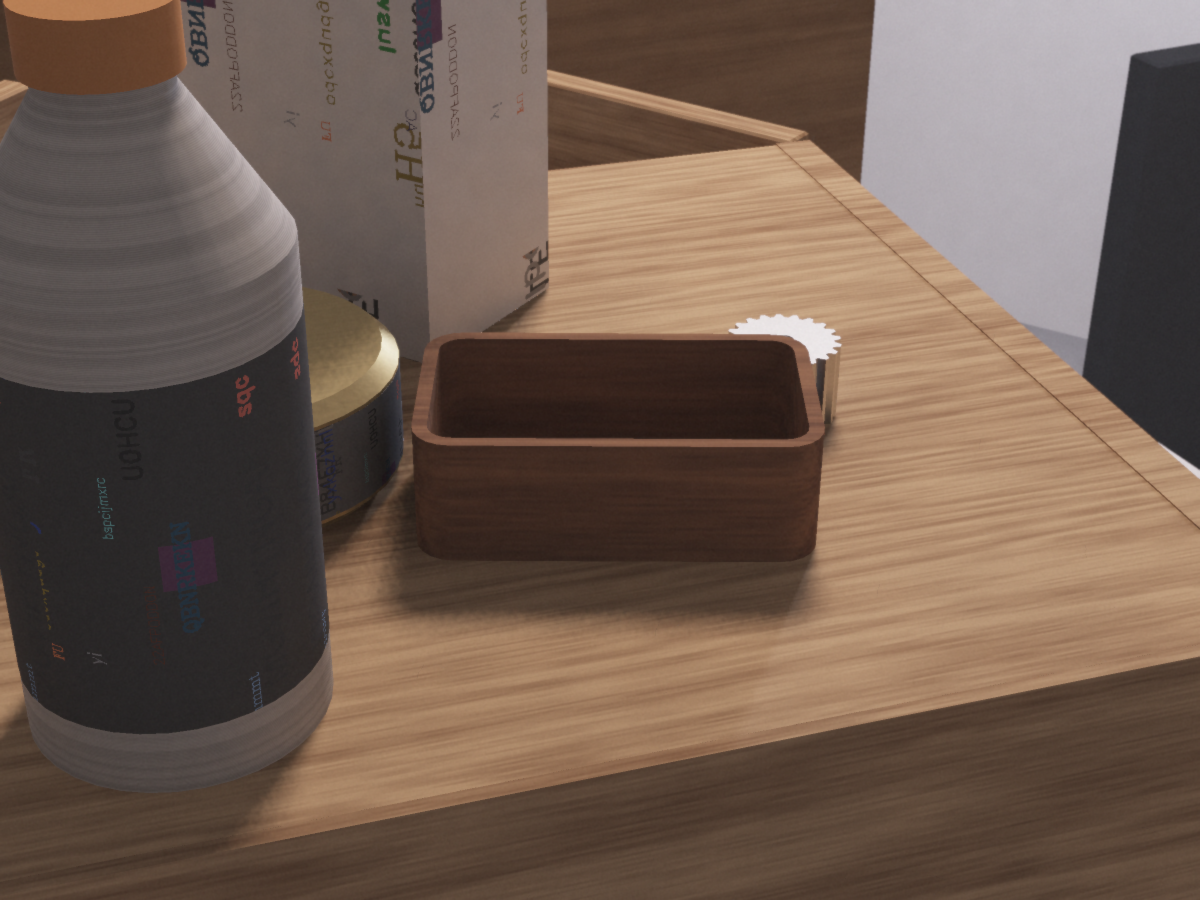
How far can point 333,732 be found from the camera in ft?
1.294

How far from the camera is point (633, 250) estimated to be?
611 millimetres

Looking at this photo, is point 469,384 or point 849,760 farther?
point 469,384

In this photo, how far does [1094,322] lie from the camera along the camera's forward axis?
2.809 metres

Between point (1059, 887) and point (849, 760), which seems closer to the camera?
point (849, 760)

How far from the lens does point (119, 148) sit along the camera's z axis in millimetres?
326

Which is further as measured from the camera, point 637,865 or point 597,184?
point 597,184

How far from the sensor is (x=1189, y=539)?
46.2 cm

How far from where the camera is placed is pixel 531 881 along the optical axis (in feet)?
1.283

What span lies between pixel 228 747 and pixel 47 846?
39 millimetres

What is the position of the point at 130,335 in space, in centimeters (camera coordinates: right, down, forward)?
(-8.2, -2.0, 32.7)

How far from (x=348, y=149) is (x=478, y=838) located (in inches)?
8.57

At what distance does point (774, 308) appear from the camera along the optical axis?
57.4 cm

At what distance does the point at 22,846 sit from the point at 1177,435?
2763 millimetres

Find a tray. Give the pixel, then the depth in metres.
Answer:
(617, 476), 0.440 metres

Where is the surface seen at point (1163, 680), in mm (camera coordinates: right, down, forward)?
(126, 52, 420)

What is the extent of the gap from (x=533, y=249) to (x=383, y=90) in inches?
3.31

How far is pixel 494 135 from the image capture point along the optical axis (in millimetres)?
534
